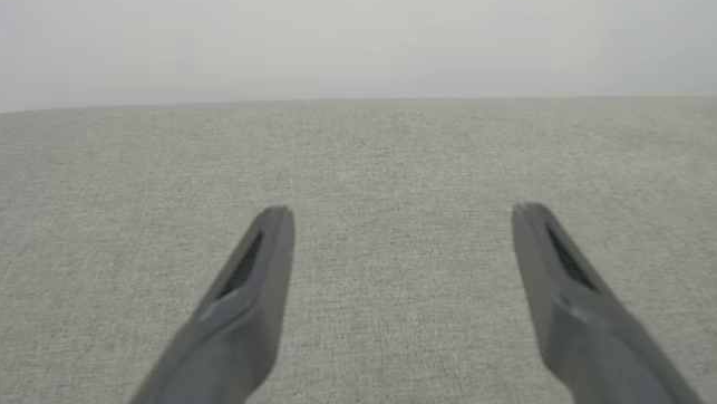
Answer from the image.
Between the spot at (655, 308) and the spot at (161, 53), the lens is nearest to the spot at (655, 308).
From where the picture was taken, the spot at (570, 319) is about 3.1 in away.
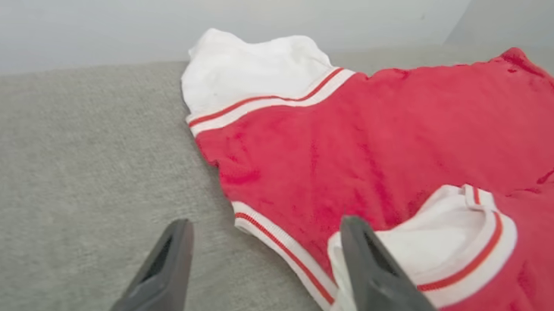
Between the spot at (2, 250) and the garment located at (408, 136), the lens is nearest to the spot at (2, 250).
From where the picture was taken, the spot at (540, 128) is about 14.2 in away.
